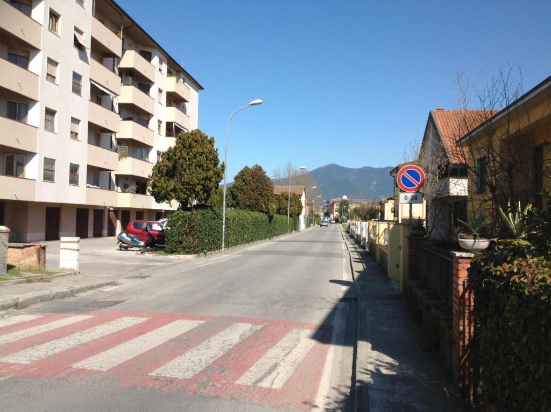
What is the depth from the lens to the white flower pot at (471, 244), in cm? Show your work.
Edge pixels: (457, 242), (490, 243)
Real span across the view ~ 33.1 cm
Span in the image = sqrt((490 - 457)**2 + (243 - 242)**2) = 33 px
Focal length ~ 460 px
Depth = focal length * real span / span in the image = 460 * 33.1 / 33 = 461.4 cm
